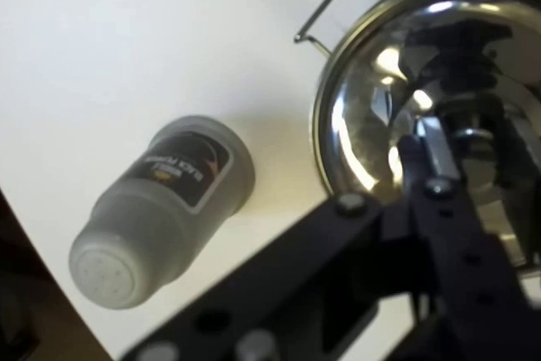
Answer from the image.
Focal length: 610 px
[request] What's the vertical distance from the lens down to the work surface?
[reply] approximately 21.0 cm
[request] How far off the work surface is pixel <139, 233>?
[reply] approximately 6.7 cm
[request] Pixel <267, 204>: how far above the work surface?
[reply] approximately 0.0 cm
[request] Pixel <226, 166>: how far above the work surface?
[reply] approximately 1.8 cm
